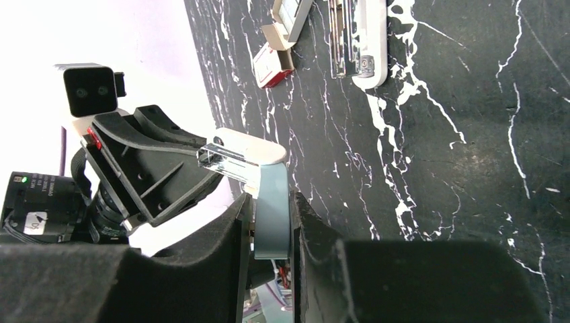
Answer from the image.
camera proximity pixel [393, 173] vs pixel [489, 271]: Pixel [489, 271].
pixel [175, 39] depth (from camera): 28.6 inches.
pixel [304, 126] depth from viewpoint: 12.5 inches.
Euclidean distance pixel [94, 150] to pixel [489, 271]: 10.9 inches.
